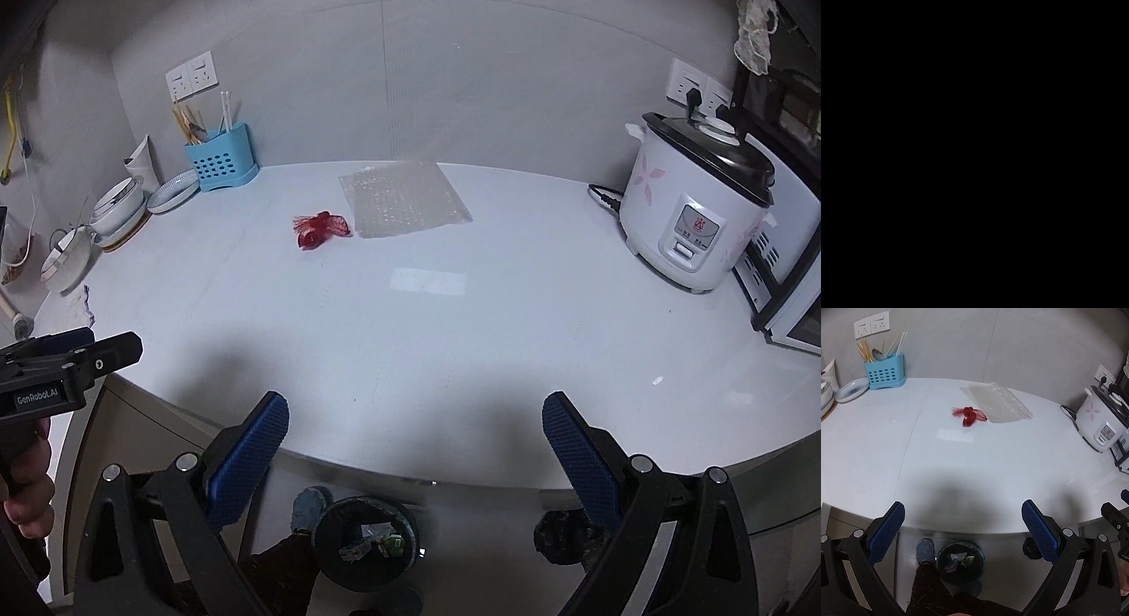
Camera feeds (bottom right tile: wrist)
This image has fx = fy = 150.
How much farther into the scene does the dark trash bin at [961, 563] lie than the white counter at [940, 462]? I need it in millimeters. Answer in JSON.
=> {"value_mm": 490}
The spot at pixel [1040, 545] or the spot at pixel [890, 552]: which one is nearer the camera? Answer in JSON.
=> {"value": "spot at pixel [1040, 545]"}
What distance separates the plate at [852, 389] from the dark trash bin at [961, 563]? I need it in millimeters. Answer in JSON.
=> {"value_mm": 1159}
Tell me the distance from the camera to the plate at [852, 389]. I need it in millimeters. Answer in JSON.
=> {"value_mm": 411}
how far is the white counter at [940, 462] from the blue utensil caddy at [884, 371] in real life
I need it in millimeters. Answer in JSON.
=> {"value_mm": 422}
If I'm looking through this camera, how far away is the spot at pixel [972, 441]? I need it in millimeters. Answer in JSON.
=> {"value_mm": 357}
Compute the norm of the vector from the spot at pixel [890, 552] to the spot at pixel [1042, 417]. I need it in millimeters. Answer in JSON.
=> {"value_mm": 1037}
